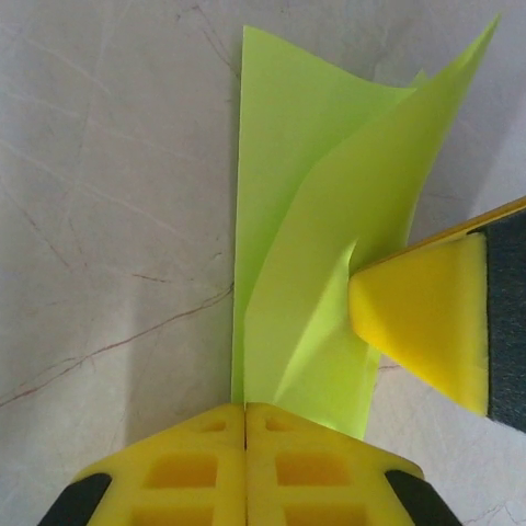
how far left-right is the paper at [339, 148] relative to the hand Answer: My estimate is 2.4 cm right.
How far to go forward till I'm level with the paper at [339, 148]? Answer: Approx. 4.3 cm.
